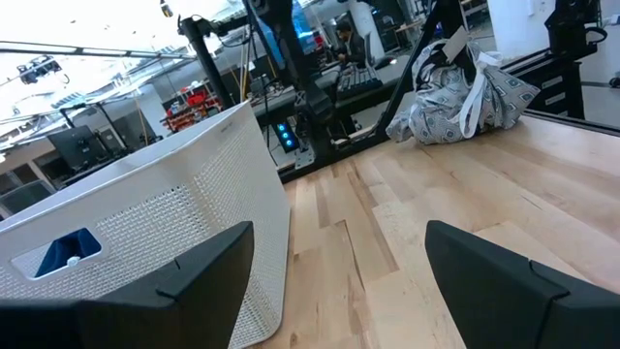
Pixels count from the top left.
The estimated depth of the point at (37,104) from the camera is 420.0 cm.
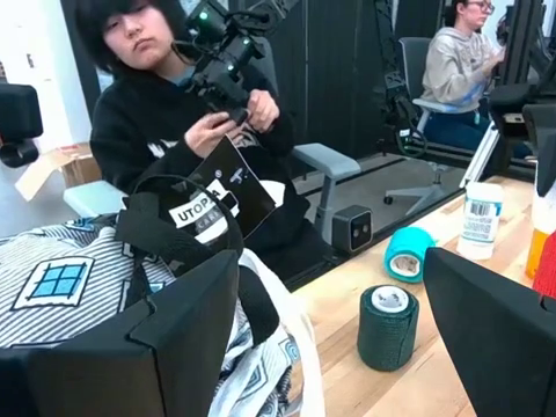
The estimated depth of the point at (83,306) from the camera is 13.1 cm.
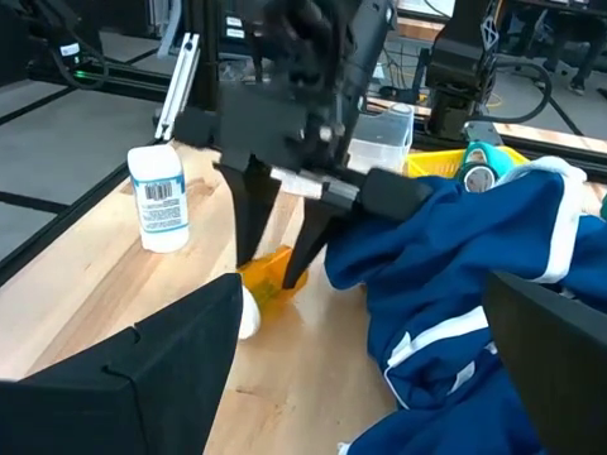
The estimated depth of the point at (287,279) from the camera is 29.0 cm.
